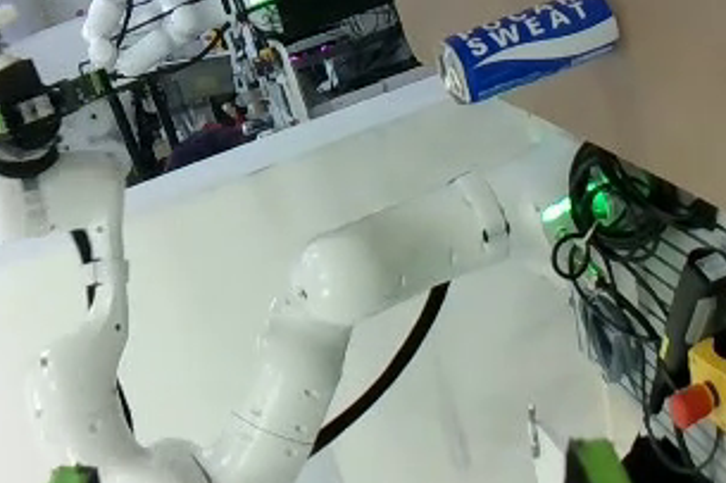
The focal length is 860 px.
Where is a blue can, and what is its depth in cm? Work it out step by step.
Position in the image: (562, 32)
Edge pixels: (516, 15), (539, 78)
Apparent size = √((539 − 516)² + (78 − 15)²) = 67 px
Physical size ≈ 4.9 cm
Depth = focal length × physical size / apparent size = 860 × 4.9 / 67 = 62.9 cm
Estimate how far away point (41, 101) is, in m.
0.88
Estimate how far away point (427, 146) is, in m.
2.02
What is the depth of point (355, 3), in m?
3.33
